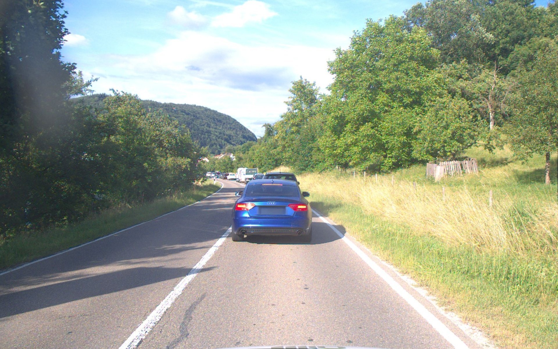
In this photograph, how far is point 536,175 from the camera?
21.5 metres

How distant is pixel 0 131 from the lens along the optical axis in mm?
8822

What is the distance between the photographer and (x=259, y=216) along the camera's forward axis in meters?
9.82

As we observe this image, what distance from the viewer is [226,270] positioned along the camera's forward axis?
7.50m

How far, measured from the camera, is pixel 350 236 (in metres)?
11.9

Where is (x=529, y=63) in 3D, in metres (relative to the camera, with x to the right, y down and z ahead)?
(9.73, -4.09, 18.59)

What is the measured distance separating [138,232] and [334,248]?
5.38 meters

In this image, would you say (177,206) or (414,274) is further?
(177,206)

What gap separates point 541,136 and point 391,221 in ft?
28.1

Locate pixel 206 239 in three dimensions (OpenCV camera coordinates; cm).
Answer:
(-181, 151, 1100)

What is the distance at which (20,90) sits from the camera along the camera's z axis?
9.52 m

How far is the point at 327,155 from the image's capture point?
40442 millimetres

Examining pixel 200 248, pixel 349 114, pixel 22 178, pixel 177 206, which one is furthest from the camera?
pixel 349 114

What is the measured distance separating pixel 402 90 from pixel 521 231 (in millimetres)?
28296

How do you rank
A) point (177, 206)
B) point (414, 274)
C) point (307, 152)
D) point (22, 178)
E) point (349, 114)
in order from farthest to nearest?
1. point (307, 152)
2. point (349, 114)
3. point (177, 206)
4. point (22, 178)
5. point (414, 274)

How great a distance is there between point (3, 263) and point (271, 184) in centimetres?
539

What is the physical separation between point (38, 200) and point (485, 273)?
436 inches

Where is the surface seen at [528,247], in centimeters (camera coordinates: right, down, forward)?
(401, 118, 769)

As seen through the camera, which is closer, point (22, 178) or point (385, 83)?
point (22, 178)

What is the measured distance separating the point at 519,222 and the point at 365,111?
973 inches

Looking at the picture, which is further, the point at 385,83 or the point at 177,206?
the point at 385,83

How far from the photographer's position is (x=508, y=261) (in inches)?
274

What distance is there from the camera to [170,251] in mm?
9133
